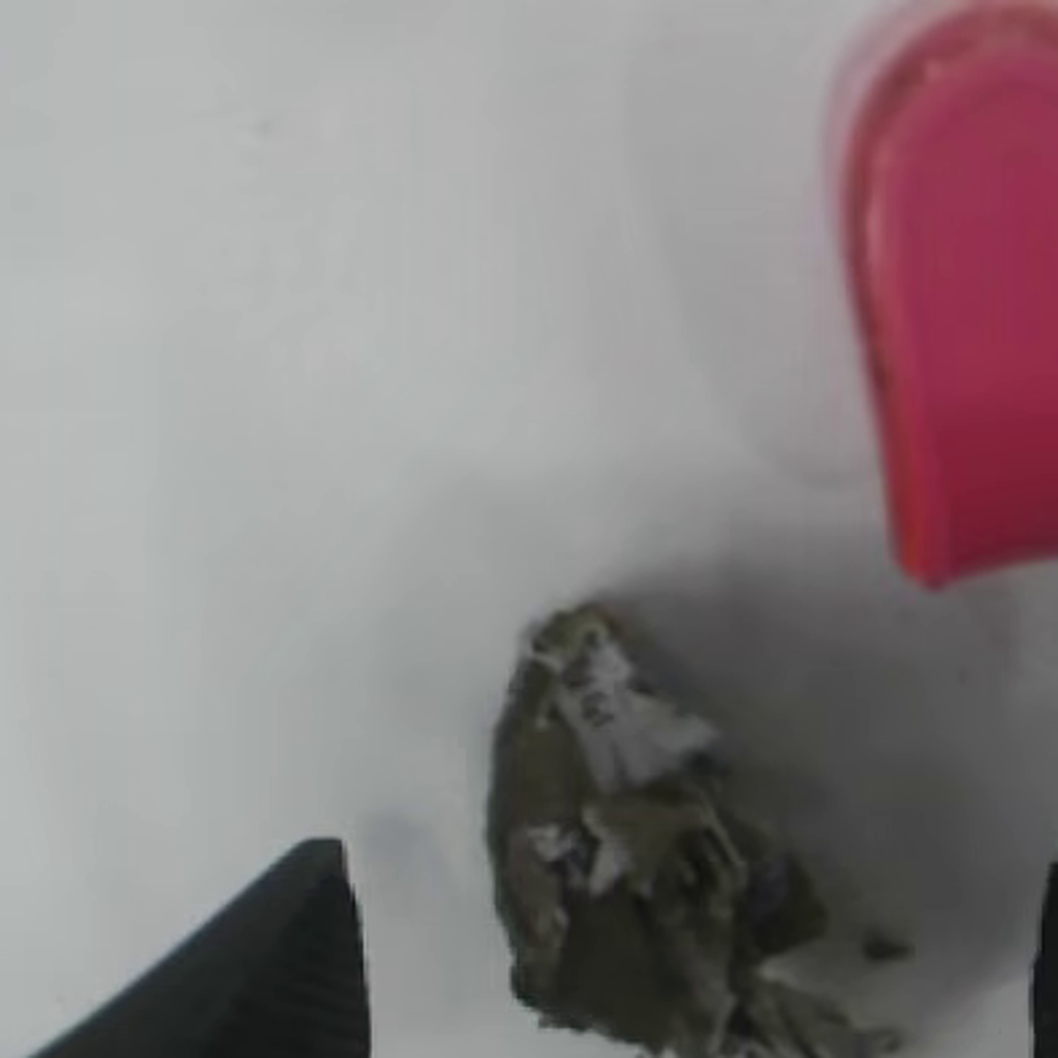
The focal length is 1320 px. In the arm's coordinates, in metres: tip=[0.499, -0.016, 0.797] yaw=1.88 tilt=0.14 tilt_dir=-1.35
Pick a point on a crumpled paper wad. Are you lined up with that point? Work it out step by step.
Crumpled paper wad: at (644, 876)
Going straight down, the gripper lands at: (692, 871)
Error right in the image: about -0.003 m
Error up in the image: about 0.006 m
Image right, in the arm's axes = (cos(yaw), sin(yaw)) = (cos(1.88), sin(1.88)) = (-0.304, 0.953)
Image up, in the arm's axes = (-sin(yaw), cos(yaw)) = (-0.953, -0.304)
Move = error right * image right + error up * image up = -0.003 * (-0.304, 0.953) + 0.006 * (-0.953, -0.304) = (-0.005, -0.005) m
Target = tip + move = (0.499, -0.016) + (-0.005, -0.005) = (0.494, -0.021) m
Distance to move = sqrt((-0.005)^2 + (-0.005)^2) = 0.007 m
Lined up (within 0.02 m)? 0.007 < 0.02, so yes
